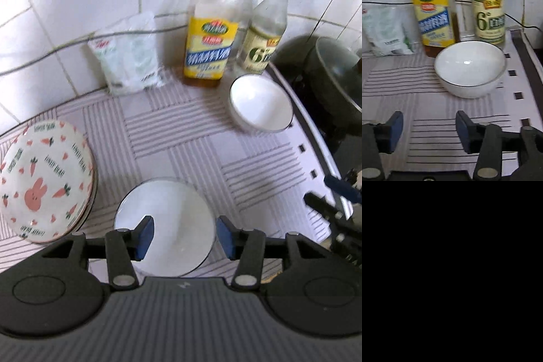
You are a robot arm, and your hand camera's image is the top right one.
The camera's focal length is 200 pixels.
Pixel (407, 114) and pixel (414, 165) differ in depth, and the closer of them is pixel (414, 165).
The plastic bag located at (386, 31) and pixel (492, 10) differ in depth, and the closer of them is pixel (492, 10).
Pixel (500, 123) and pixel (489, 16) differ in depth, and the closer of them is pixel (500, 123).
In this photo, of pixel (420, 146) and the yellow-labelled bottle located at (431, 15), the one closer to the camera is pixel (420, 146).
